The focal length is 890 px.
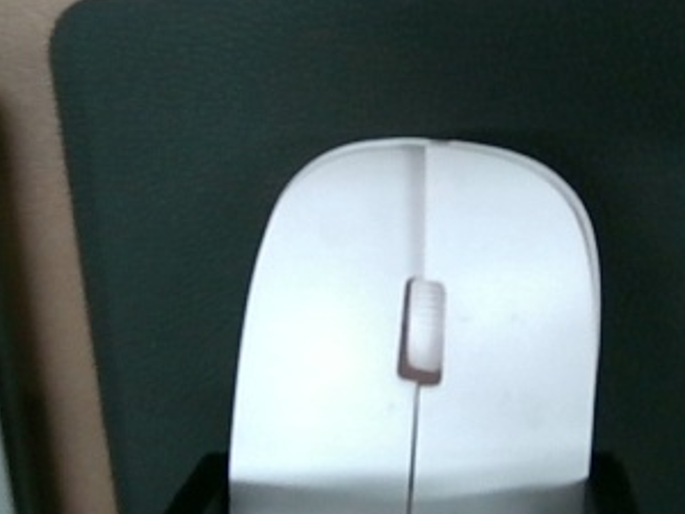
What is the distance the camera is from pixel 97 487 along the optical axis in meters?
0.197

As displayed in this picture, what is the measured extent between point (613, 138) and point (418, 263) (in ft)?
0.157

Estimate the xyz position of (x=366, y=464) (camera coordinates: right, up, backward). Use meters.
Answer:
(0.004, -0.034, -0.149)

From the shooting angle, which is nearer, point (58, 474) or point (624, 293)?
point (624, 293)

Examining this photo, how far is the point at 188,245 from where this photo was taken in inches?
7.08

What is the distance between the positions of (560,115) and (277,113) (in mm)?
54

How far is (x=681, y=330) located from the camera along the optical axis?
0.167m

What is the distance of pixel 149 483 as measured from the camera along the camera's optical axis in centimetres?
19.4

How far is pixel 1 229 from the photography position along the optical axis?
18.7 centimetres

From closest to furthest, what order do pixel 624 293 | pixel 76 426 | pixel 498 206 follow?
pixel 498 206
pixel 624 293
pixel 76 426

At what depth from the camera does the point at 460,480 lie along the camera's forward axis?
0.147m

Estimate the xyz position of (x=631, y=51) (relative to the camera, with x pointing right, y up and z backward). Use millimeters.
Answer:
(53, 38, -156)

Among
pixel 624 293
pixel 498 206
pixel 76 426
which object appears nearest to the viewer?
pixel 498 206

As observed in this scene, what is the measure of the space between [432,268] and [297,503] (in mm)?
45

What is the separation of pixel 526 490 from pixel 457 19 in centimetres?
8.4

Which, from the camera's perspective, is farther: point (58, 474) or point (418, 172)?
point (58, 474)

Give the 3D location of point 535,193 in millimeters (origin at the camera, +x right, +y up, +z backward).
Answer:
(31, 10, -140)

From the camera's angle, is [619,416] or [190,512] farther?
[619,416]

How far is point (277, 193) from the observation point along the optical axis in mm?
174

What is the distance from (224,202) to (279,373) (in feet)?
0.140

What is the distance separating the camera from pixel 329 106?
0.168 metres

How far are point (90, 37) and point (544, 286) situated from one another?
0.322 feet

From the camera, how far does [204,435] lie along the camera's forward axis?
7.46 inches
